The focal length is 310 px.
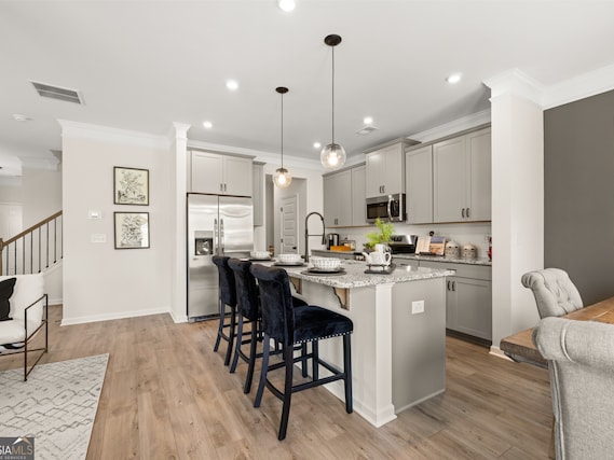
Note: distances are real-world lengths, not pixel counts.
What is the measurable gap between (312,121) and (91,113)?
2.80m

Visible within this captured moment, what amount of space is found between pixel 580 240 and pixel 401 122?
2451mm

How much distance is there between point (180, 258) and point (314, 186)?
122 inches

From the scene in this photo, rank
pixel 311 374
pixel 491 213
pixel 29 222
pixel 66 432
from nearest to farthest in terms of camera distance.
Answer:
pixel 66 432
pixel 311 374
pixel 491 213
pixel 29 222

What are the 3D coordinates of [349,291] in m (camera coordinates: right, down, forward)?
(0.29, 0.42, 2.09)

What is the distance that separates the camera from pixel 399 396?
213 centimetres

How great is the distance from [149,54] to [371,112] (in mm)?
2519

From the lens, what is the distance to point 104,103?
11.9 ft

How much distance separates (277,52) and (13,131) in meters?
4.44

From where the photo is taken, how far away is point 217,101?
11.7 feet

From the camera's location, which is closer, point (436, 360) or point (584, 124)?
point (436, 360)

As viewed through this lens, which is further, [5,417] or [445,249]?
[445,249]

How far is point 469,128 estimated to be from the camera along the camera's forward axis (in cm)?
376

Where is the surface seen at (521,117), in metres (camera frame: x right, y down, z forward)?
(2.17, -1.13, 3.08)

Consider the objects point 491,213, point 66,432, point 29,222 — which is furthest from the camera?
point 29,222

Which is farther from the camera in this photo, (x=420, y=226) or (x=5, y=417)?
(x=420, y=226)

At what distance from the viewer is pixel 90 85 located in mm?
3154

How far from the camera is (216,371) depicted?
282 centimetres

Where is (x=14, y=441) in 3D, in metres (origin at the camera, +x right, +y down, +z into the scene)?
(-1.77, 1.28, 1.88)

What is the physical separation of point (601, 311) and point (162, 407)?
113 inches

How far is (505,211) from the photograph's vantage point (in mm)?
3000

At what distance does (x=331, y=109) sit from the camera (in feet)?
12.5

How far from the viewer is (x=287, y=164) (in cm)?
605
